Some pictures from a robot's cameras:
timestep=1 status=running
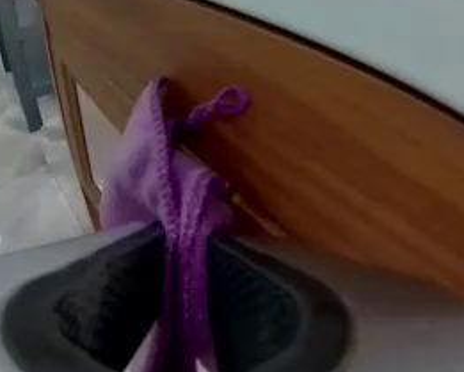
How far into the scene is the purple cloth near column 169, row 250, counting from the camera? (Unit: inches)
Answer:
4.3
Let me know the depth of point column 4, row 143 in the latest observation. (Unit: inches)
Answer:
35.1
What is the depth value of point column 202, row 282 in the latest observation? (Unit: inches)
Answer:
4.5
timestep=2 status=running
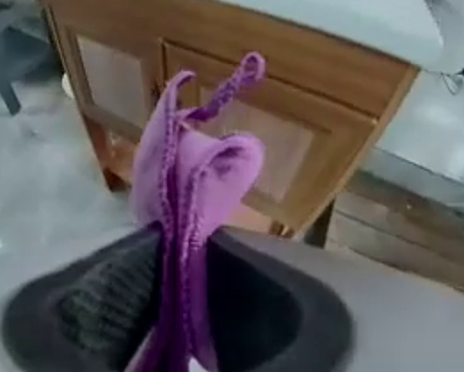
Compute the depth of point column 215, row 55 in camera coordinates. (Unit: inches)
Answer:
13.0
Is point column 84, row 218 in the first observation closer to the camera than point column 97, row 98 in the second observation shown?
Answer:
no
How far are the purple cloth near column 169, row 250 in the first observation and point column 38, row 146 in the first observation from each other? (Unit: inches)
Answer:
44.1
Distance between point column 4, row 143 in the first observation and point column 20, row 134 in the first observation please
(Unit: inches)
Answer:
3.2
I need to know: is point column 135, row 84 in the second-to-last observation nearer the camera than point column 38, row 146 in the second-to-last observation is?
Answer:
yes
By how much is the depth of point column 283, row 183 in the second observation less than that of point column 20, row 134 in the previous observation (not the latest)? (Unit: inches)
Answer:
17.5
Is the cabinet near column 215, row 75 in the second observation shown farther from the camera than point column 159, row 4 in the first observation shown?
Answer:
yes
